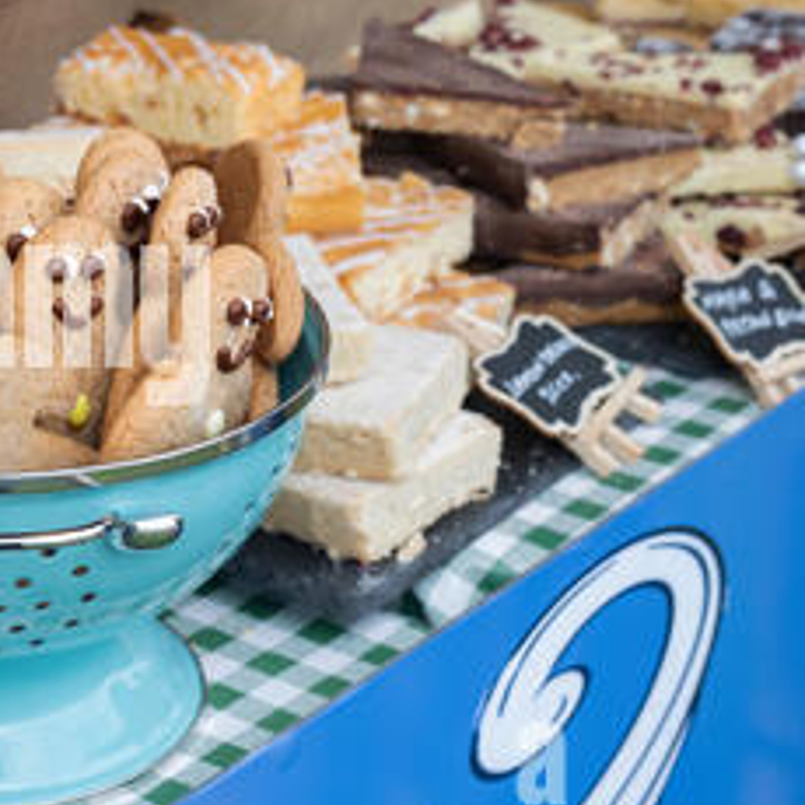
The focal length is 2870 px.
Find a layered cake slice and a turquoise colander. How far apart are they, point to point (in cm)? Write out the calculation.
Layered cake slice: pixel (575, 166), depth ≈ 144.8 cm
Turquoise colander: pixel (8, 600), depth ≈ 101.3 cm
Gap in the image plane ≈ 33.7 cm
Depth gap = 144.8 − 101.3 = 43.5 cm
Total distance = √(gap in the image plane² + depth gap²) = √(33.7² + 43.5²) = 55.0 cm
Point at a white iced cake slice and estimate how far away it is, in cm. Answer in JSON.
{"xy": [390, 502], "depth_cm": 121.7}
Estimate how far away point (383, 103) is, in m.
1.498
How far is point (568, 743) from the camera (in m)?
1.265
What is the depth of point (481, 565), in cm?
124.3
